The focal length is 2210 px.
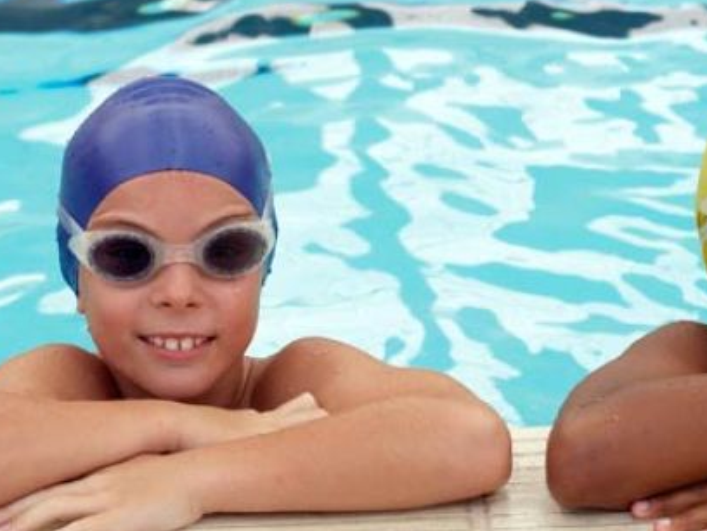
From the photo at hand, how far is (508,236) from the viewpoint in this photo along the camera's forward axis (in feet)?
18.8

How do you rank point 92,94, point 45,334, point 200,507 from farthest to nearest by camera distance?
point 92,94, point 45,334, point 200,507

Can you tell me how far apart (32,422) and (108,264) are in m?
0.32

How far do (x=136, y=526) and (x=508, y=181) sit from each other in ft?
9.99

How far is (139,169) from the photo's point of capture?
345 centimetres

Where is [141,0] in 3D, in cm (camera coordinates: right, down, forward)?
(-68, -84, 709)

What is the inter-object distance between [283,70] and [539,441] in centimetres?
325

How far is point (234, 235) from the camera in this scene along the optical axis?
3.38 meters

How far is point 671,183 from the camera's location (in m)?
5.96

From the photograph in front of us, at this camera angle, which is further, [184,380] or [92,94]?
[92,94]

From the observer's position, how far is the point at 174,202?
3419 mm

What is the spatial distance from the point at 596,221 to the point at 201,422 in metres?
2.68

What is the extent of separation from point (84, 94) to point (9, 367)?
10.1 feet

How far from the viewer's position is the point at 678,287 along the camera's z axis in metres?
5.49

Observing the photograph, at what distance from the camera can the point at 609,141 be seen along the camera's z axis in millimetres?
6158

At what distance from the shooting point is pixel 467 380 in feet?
17.1

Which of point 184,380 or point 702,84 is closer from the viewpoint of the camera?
point 184,380

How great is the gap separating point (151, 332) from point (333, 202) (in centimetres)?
254

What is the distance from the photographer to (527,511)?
3.24 metres

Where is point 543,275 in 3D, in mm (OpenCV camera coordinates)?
(477, 25, 5552)

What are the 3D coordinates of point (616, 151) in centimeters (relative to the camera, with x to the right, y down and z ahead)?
(73, -31, 610)

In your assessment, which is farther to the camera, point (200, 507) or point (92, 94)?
point (92, 94)

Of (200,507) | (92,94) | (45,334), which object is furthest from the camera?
(92,94)
